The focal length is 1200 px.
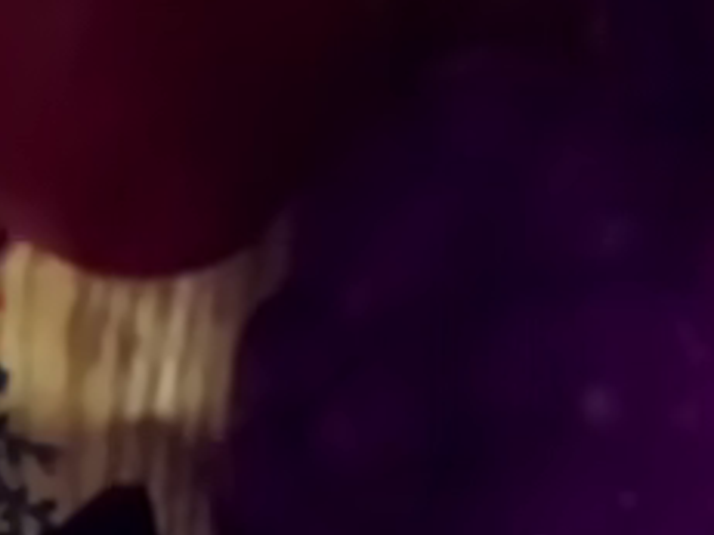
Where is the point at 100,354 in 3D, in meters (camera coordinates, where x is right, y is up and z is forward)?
(-0.037, -0.013, 0.170)

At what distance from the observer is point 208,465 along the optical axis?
0.565ft

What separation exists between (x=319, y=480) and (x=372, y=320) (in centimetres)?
1.7

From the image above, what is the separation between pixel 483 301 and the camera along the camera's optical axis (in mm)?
112

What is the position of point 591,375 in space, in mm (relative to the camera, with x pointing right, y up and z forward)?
(21, -10, 107)

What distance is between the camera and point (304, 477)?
0.12 meters

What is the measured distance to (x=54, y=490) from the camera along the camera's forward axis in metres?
0.18

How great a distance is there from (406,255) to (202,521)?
0.248 ft

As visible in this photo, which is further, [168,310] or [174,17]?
[168,310]

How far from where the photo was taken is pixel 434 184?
11.6 centimetres

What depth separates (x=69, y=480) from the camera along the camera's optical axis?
0.577ft

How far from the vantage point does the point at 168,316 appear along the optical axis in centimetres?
16.7

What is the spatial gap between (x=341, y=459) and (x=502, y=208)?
0.094 feet

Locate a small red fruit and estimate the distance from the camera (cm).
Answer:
(128, 41), 11.6 cm

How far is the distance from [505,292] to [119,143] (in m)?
0.04

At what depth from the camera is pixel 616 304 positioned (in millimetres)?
108
